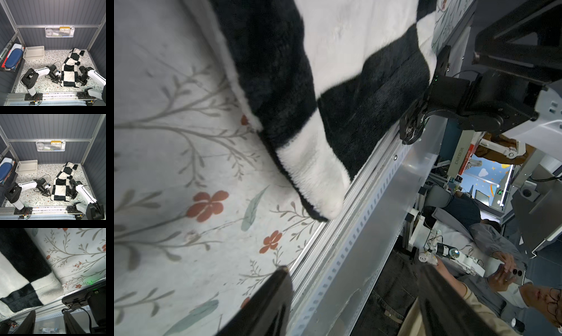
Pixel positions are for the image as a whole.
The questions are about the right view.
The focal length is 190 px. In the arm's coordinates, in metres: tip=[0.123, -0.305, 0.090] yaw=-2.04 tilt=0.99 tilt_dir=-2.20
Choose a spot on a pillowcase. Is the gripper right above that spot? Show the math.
Pillowcase: at (346, 59)
Going straight down, the gripper lands at: (261, 209)
Offset right in the picture ~ 0.076 m
Offset up in the picture ~ 0.080 m
Picture right, in the arm's axes = (cos(yaw), sin(yaw)) = (cos(-2.04), sin(-2.04)) = (-0.452, -0.892)
Picture up, in the arm's axes = (-sin(yaw), cos(yaw)) = (0.892, -0.452)
Move = offset right * picture right + offset up * picture up = 0.076 * (-0.452, -0.892) + 0.080 * (0.892, -0.452) = (0.037, -0.104) m
Goal = tip + move = (0.123, -0.305) + (0.037, -0.104) = (0.160, -0.409) m
Length of the move = sqrt(0.037**2 + (-0.104)**2) = 0.110 m
Lined up (within 0.02 m)? 0.110 >= 0.02, so no
